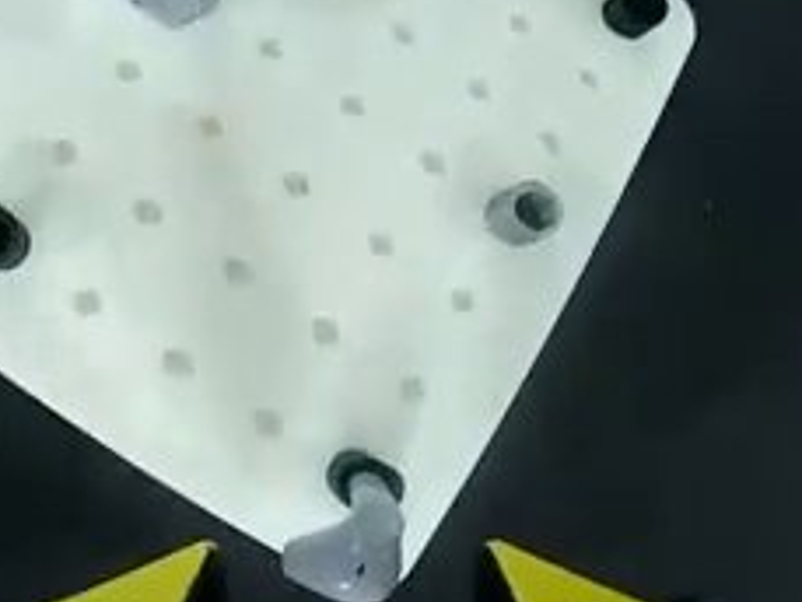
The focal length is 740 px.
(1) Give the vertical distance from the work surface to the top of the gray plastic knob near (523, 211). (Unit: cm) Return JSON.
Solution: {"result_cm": 1.7}
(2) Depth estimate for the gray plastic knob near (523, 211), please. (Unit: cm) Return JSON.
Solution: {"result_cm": 14.5}
